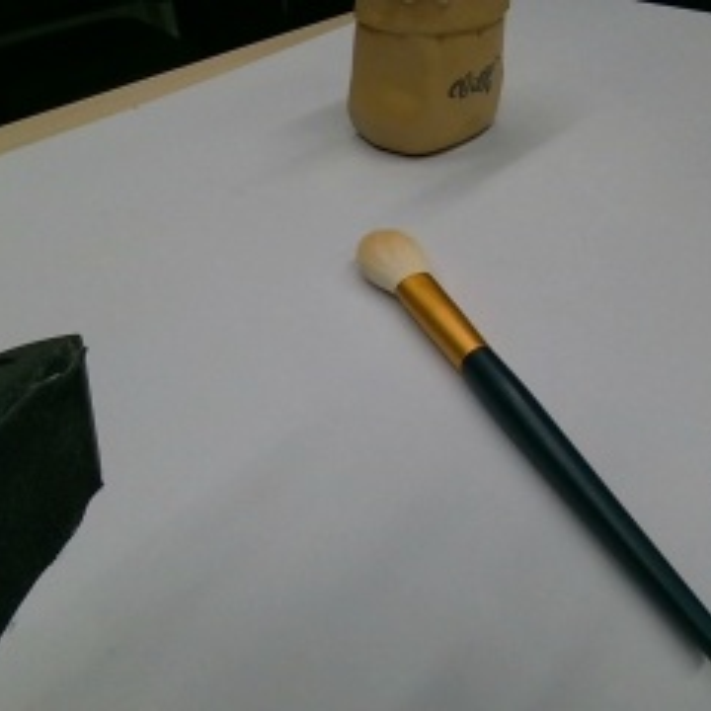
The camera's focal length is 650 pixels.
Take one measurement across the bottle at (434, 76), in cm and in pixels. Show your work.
True span ≈ 7.7 cm
Edge pixels: (353, 70), (500, 81)
Apparent span = √((500 - 353)² + (81 - 70)²) = 147 px
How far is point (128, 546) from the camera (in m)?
0.171
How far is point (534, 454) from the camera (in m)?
0.181
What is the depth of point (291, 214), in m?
0.298
